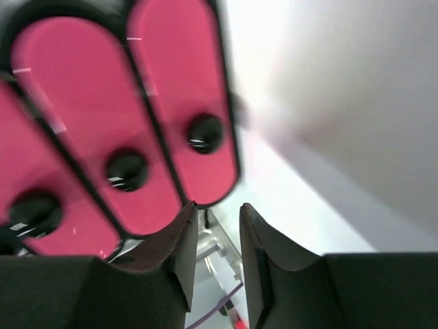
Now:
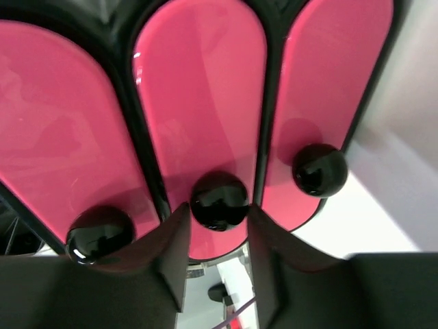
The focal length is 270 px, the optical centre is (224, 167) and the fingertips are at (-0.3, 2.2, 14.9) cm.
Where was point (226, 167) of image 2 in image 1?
[127, 143]
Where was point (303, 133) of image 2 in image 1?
[184, 106]
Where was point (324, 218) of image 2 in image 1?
[251, 186]
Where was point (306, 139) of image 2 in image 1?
[189, 110]
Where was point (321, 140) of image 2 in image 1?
[203, 110]
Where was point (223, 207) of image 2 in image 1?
[131, 173]
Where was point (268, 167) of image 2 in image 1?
[167, 138]
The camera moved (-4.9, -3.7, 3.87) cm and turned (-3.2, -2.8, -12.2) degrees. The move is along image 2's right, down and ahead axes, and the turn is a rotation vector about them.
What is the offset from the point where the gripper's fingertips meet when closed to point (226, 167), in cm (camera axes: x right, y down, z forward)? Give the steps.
Match in image 1: (127, 143)
Lens distortion: small
Without the rotation = (127, 143) rotated by (3.2, 2.8, 12.2) degrees = (150, 110)
Disparity in x = 150 - 226 = -76 px
Pixels from centre = 150 - 224 = -74 px
Depth = (focal length * move right - pixels from centre * move ahead) / disparity = (270 * (-4.9) - (-74) * 3.87) / (-76) = (-1323 - (-286.38)) / (-76) = -1036.62 / (-76) = 13.6 cm
Right of the camera = (x - centre x) * depth / focal length = (226 - 224) * 13.6 / 270 = 0.1 cm
Down from the camera = (y - centre y) * depth / focal length = (167 - 167) * 13.6 / 270 = 0.0 cm
From the fingertips = (right, down, depth) - fingertips = (0.1, 0.0, 13.6) - (-0.3, 2.2, 14.9) = (0.4, -2.2, -1.3) cm
Would the fingertips close on that exact spot? no
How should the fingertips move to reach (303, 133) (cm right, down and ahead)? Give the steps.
Match in image 1: (184, 106)
Lens distortion: small
Without the rotation = (184, 106) rotated by (3.2, 2.8, 12.2) degrees = (212, 85)
Disparity in x = 212 - 303 = -91 px
Pixels from centre = 212 - 224 = -12 px
Depth = (focal length * move right - pixels from centre * move ahead) / disparity = (270 * (-4.9) - (-12) * 3.87) / (-91) = (-1323 - (-46.44)) / (-91) = -1276.56 / (-91) = 14.0 cm
Right of the camera = (x - centre x) * depth / focal length = (303 - 224) * 14.0 / 270 = 4.1 cm
Down from the camera = (y - centre y) * depth / focal length = (133 - 167) * 14.0 / 270 = -1.8 cm
From the fingertips = (right, down, depth) - fingertips = (4.1, -1.8, 14.0) - (-0.3, 2.2, 14.9) = (4.4, -4.0, -0.9) cm
Would the fingertips close on that exact spot? no
